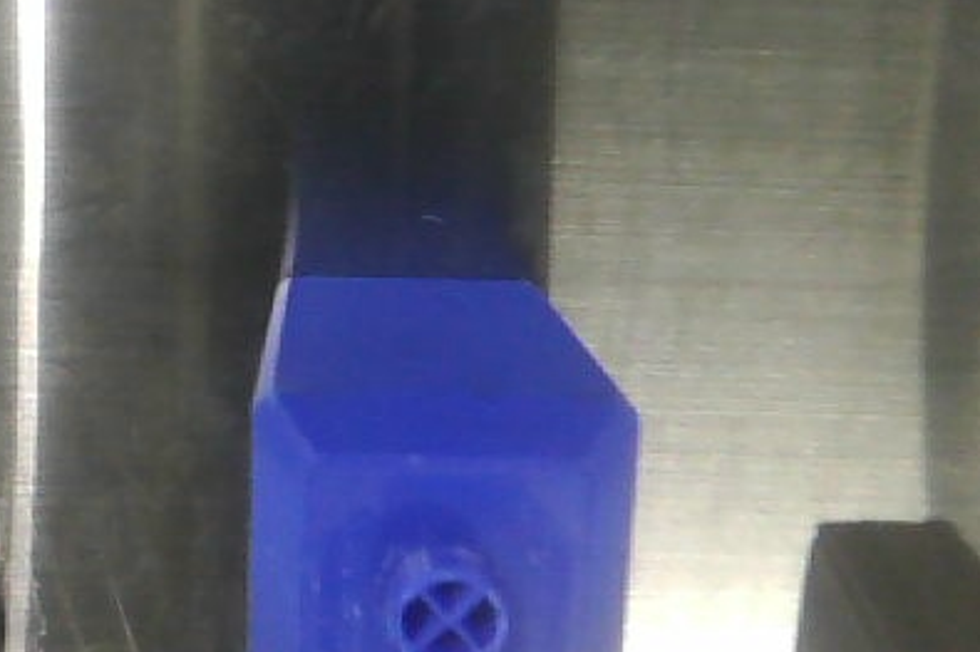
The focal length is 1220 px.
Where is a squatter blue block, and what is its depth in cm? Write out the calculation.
Position in the image: (442, 440)
Endpoints: (255, 504), (632, 511)
Apparent span = √((632 - 255)² + (511 - 504)²) = 377 px
True span ≈ 4.3 cm
Depth = focal length × true span / apparent span = 1220 × 4.3 / 377 = 13.9 cm
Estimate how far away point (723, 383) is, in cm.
20.9
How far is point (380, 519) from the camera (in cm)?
13.5
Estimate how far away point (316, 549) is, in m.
0.136
